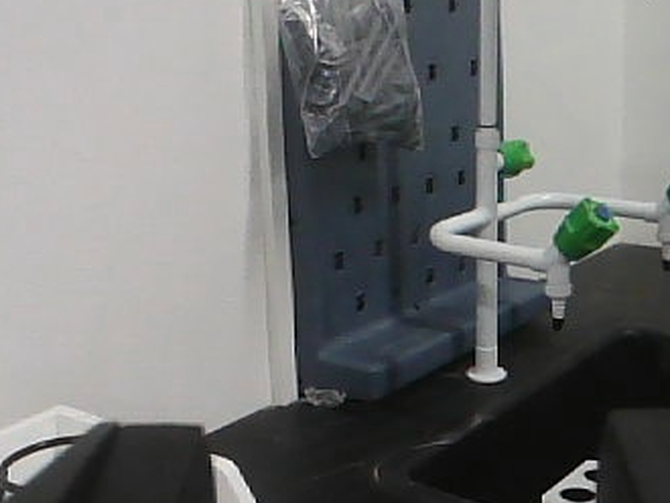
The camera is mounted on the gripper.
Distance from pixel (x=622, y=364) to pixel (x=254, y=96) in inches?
23.2
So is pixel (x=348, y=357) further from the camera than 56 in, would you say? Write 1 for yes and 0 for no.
0
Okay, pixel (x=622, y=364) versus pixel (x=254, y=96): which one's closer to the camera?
pixel (x=254, y=96)
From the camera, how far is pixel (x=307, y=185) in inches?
40.8
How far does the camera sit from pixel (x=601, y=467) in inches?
4.8
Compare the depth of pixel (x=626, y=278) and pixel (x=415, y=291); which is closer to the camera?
pixel (x=415, y=291)
